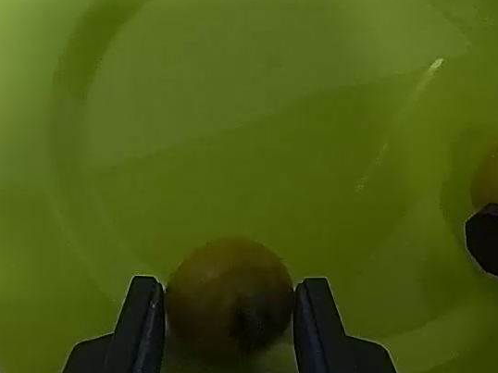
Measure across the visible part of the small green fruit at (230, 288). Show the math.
Physical span ≈ 2.7 cm
Edges: (230, 238), (230, 364)
Span in pixels = 364 - 238 = 126 px
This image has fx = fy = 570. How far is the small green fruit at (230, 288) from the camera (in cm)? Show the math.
Distance from the camera = focal length · physical span / span in pixels = 570 · 2.7 / 126 = 12.2 cm
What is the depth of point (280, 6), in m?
0.19
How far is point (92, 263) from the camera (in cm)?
13.5
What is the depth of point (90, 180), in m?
0.15
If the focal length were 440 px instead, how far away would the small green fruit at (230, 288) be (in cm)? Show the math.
Distance from the camera = focal length · physical span / span in pixels = 440 · 2.7 / 126 = 9.4 cm
